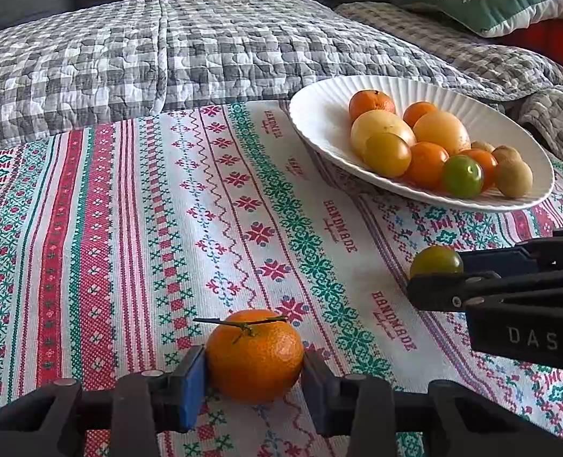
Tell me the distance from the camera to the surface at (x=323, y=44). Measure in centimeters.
Approximately 40.0 cm
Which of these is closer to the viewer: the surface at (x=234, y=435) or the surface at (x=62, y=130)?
The surface at (x=234, y=435)
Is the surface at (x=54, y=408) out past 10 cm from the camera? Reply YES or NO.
NO
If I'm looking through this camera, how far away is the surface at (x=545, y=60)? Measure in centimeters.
Approximately 45.3 cm
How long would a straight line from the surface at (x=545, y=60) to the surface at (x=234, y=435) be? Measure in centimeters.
Approximately 61.0 cm
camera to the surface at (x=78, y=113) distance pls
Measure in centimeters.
Approximately 32.1 cm
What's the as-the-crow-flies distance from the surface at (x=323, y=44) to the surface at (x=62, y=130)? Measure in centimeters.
Approximately 27.9 cm
